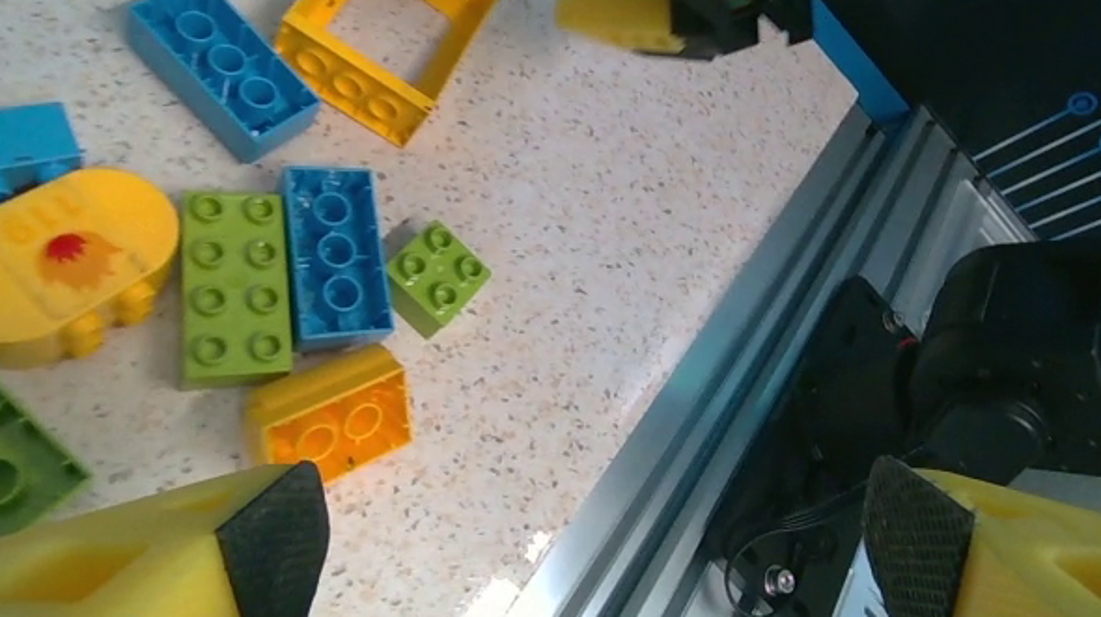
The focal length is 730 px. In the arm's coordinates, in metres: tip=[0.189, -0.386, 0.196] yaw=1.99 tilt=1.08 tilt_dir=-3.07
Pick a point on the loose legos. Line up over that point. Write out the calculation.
Loose legos: at (236, 282)
Going straight down, the gripper lands at: (293, 577)
Offset right in the image ≈ -0.039 m
Offset up in the image ≈ 0.085 m
Image right, in the arm's axes = (cos(yaw), sin(yaw)) = (cos(1.99), sin(1.99)) = (-0.407, 0.913)
Image up, in the arm's axes = (-sin(yaw), cos(yaw)) = (-0.913, -0.407)
Move = offset right × image right + offset up × image up = -0.039 × (-0.407, 0.913) + 0.085 × (-0.913, -0.407) = (-0.062, -0.070) m
Goal = tip + move = (0.189, -0.386) + (-0.062, -0.070) = (0.127, -0.456) m
Length of the move = √((-0.062)² + (-0.070)²) = 0.094 m
Lined up already (within 0.02 m)? 0.094 ≥ 0.02, so no
